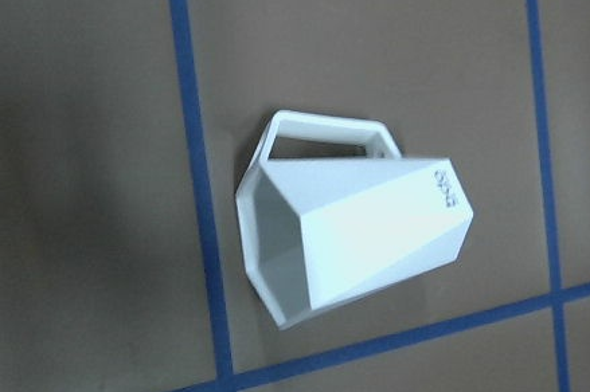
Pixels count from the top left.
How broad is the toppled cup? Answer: 0.113 meters
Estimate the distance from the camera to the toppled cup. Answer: 0.296 meters
